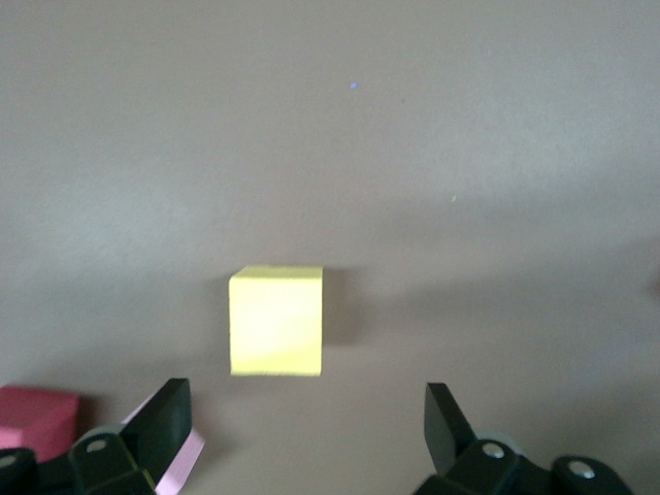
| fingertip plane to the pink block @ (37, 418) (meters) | 0.116 |
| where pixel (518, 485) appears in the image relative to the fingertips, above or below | below |
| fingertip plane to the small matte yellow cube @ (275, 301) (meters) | 0.098 |
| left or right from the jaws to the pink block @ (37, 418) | left |
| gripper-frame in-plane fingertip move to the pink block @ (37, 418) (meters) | 0.204 to the left / 0.068 down |
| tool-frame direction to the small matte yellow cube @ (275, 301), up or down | up |
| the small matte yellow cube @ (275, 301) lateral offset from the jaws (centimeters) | 2.7 to the left |
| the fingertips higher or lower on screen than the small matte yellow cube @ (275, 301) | lower |
